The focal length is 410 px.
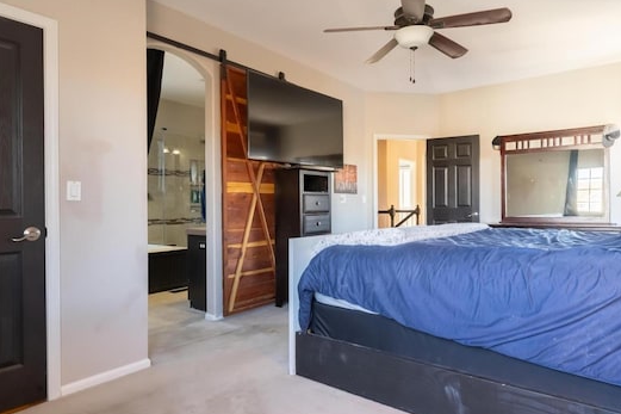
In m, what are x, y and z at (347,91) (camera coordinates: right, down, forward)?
(0.51, -1.59, 5.51)

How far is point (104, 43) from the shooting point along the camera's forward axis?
8.38 feet

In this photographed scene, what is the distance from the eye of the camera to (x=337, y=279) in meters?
2.26

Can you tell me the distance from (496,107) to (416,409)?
4.50 metres

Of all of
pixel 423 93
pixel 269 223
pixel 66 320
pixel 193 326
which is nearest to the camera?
pixel 66 320

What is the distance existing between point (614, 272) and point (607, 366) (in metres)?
0.35

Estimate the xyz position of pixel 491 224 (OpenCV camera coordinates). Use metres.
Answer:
(2.33, 0.23, 5.11)

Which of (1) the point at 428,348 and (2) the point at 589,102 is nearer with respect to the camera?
(1) the point at 428,348

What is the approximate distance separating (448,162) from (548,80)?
1583 mm

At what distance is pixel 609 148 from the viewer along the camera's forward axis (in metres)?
4.38

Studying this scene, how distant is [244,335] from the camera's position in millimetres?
3345

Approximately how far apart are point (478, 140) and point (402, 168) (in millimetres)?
3928

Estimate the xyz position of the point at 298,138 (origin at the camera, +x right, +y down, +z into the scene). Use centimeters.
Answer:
(-12, -71, 426)

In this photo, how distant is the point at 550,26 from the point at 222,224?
3.55 metres

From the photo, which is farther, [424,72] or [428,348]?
[424,72]

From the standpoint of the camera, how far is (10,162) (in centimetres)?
221

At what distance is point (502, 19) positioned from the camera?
2.61m

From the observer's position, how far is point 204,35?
373cm

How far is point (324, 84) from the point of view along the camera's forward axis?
5140mm

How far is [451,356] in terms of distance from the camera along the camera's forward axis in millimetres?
1885

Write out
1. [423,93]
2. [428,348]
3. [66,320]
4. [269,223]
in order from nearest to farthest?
[428,348]
[66,320]
[269,223]
[423,93]

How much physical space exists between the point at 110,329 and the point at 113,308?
0.41 feet

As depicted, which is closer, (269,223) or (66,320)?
(66,320)
